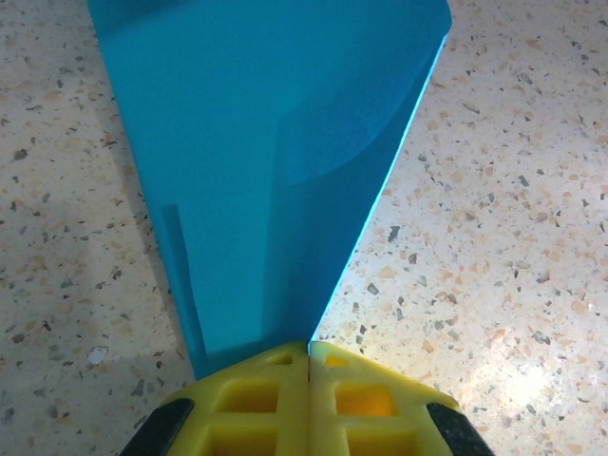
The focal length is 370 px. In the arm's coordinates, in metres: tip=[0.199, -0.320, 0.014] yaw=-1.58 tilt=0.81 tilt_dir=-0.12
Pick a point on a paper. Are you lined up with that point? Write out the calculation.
Paper: at (256, 161)
Going straight down, the gripper lands at: (307, 362)
Error right in the image ≈ -0.015 m
Error up in the image ≈ 0.054 m
Image right, in the arm's axes = (cos(yaw), sin(yaw)) = (cos(-1.58), sin(-1.58)) = (-0.009, -1.000)
Image up, in the arm's axes = (-sin(yaw), cos(yaw)) = (1.000, -0.009)
Move = error right · image right + error up · image up = -0.015 · (-0.009, -1.000) + 0.054 · (1.000, -0.009) = (0.054, 0.015) m
Goal = tip + move = (0.199, -0.320) + (0.054, 0.015) = (0.253, -0.305) m
Length of the move = √(0.054² + 0.015²) = 0.056 m
Lined up (within 0.02 m)? 0.056 ≥ 0.02, so no
